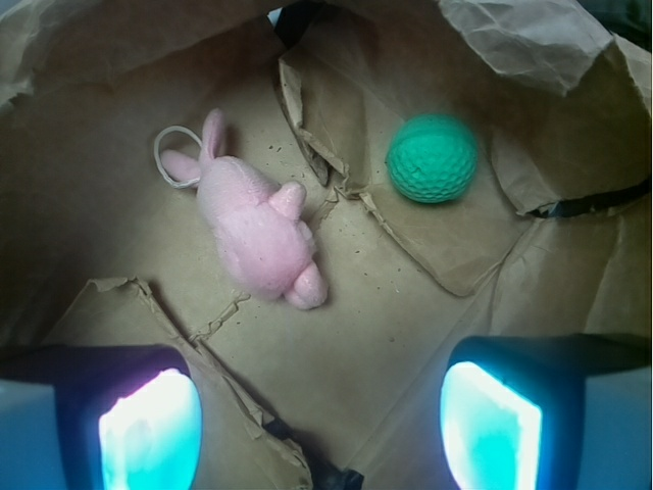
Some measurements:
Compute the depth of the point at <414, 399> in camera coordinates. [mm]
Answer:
160 millimetres
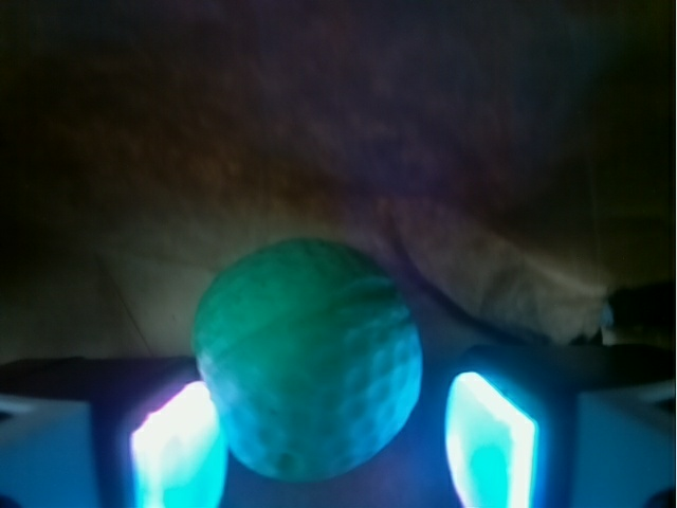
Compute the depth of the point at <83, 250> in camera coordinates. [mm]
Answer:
82 millimetres
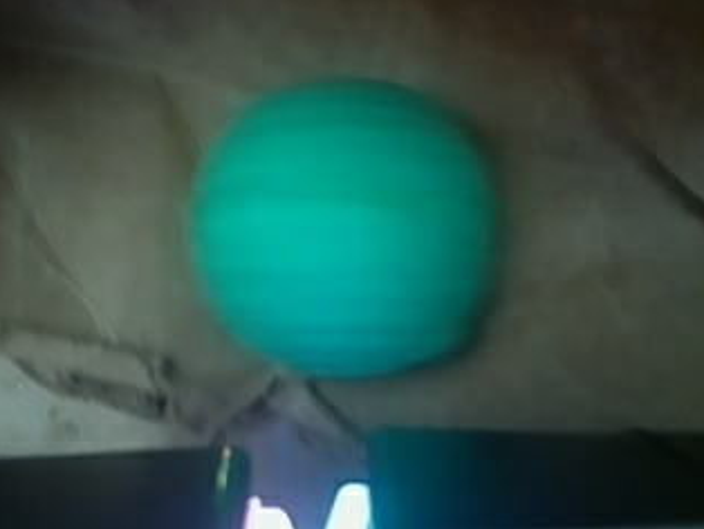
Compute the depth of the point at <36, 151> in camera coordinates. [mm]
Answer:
107 millimetres
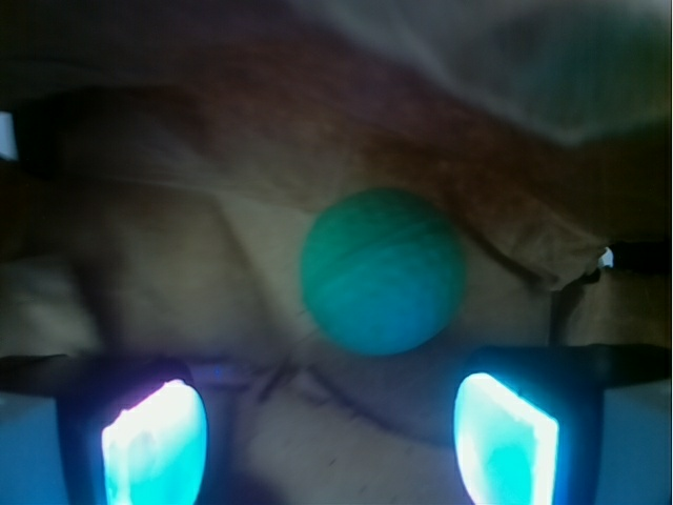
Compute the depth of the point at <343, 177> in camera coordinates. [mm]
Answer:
103 millimetres
